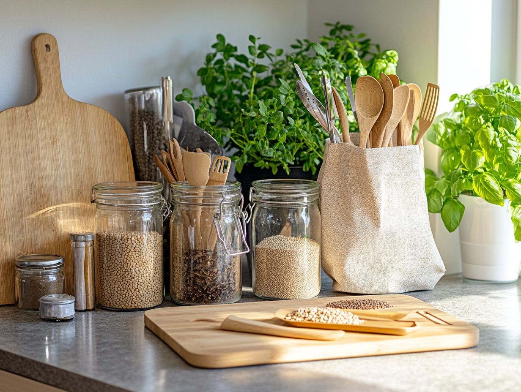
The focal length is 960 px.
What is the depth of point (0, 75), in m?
1.40
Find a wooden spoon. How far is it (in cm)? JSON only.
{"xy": [278, 329], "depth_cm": 115.2}
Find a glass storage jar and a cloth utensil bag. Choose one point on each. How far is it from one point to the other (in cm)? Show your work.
Glass storage jar: at (128, 244), depth ≈ 130.4 cm
Cloth utensil bag: at (376, 221), depth ≈ 137.8 cm
Gap across the image ≈ 34.6 cm
Depth gap = 137.8 - 130.4 = 7.4 cm
Total distance = sqrt(gap across the image^2 + depth gap^2) = sqrt(34.6^2 + 7.4^2) = 35.4 cm
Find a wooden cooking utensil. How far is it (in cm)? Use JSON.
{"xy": [363, 327], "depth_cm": 116.6}
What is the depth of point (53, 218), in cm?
137.9
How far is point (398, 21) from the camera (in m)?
1.59
